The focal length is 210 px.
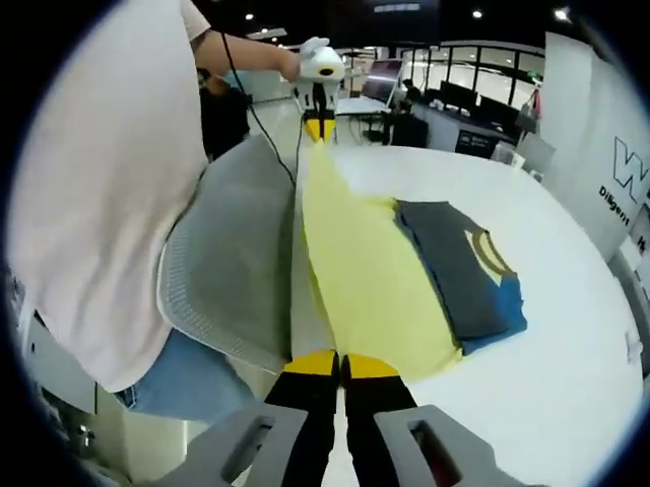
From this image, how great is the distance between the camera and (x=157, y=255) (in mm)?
155

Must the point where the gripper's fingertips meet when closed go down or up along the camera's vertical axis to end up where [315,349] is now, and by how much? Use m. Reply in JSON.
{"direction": "down", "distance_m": 0.063}

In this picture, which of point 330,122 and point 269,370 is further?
point 330,122

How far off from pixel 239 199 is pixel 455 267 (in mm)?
368

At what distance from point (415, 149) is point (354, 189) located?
43.3 cm

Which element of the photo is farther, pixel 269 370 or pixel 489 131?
pixel 489 131

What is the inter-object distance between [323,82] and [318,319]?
0.397 meters

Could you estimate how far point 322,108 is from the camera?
32.1 cm

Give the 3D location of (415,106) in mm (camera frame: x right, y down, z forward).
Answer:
(1073, -2020, 2274)

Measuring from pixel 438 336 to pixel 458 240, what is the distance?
21.2 centimetres

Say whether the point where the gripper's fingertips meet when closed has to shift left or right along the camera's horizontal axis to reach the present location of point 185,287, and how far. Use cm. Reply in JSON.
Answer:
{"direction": "left", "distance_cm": 14.2}

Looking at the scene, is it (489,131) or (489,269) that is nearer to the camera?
(489,269)

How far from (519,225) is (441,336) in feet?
1.468

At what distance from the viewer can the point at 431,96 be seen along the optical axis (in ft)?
6.732

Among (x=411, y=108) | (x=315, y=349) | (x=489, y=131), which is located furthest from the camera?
(x=411, y=108)

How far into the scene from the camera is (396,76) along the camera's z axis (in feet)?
1.947

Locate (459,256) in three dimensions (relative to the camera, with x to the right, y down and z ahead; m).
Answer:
(0.224, 0.003, 0.348)

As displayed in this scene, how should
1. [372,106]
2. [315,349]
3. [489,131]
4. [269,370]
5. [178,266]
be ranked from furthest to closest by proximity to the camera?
[489,131] > [372,106] > [315,349] > [269,370] > [178,266]

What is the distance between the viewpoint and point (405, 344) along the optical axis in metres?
0.245

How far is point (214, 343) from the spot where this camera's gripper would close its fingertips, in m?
0.122

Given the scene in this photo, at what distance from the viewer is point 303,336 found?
263mm

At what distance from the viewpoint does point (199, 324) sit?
0.147 m

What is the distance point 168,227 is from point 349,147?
680 mm

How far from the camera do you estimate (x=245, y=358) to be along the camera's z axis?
0.179 meters

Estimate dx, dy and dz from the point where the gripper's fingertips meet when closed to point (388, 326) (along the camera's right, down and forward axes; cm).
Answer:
(5.5, 3.7, 13.4)

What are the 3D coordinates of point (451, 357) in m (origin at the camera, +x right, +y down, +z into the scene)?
(0.150, 0.135, 0.230)

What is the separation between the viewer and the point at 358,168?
57.7cm
